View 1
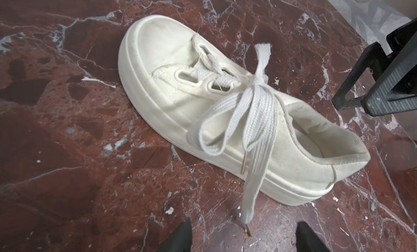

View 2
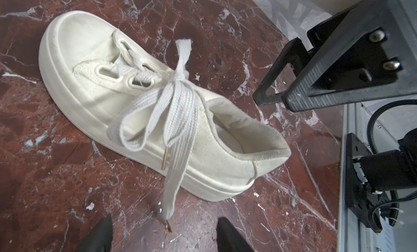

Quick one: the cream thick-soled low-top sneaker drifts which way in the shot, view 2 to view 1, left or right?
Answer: right
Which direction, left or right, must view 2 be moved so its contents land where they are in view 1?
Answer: right
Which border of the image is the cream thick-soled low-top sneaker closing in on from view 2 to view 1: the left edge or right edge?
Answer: right edge
